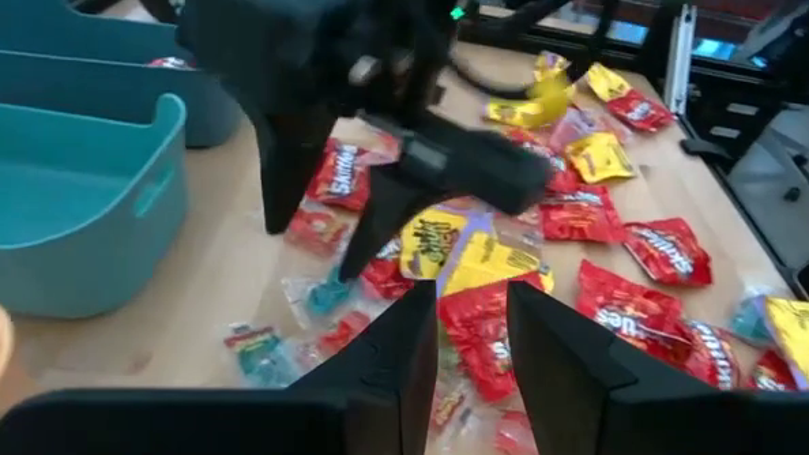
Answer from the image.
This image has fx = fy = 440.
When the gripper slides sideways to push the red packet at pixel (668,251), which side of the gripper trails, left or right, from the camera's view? left
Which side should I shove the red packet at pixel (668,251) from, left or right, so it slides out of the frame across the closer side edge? left
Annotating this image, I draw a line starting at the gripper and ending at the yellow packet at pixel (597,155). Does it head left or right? right
